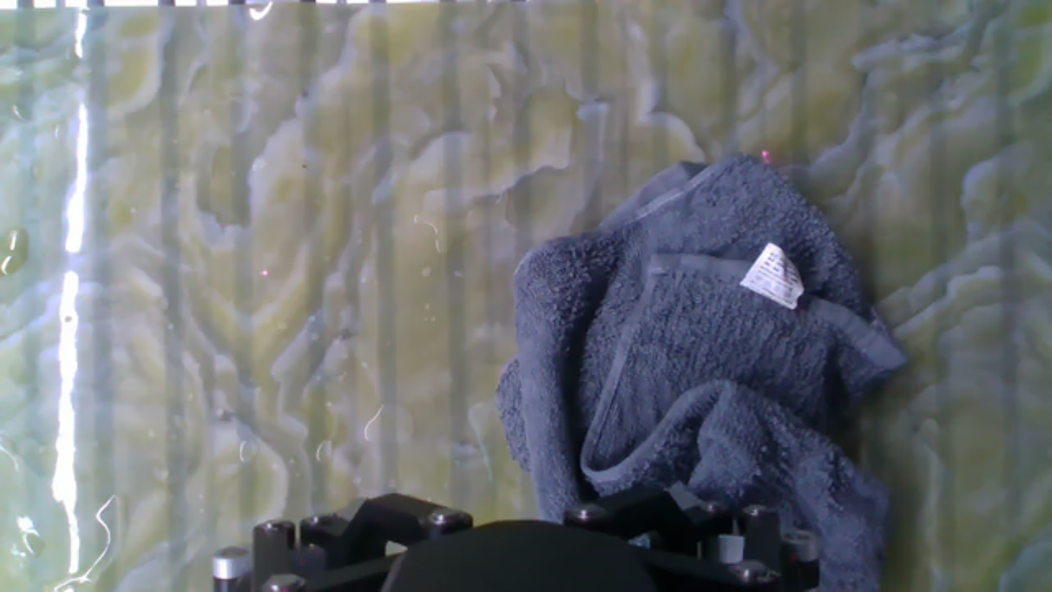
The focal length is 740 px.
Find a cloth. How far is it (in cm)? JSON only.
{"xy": [678, 380], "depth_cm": 37.3}
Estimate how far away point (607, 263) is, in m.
0.402
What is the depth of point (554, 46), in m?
0.424
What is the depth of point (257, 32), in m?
0.420
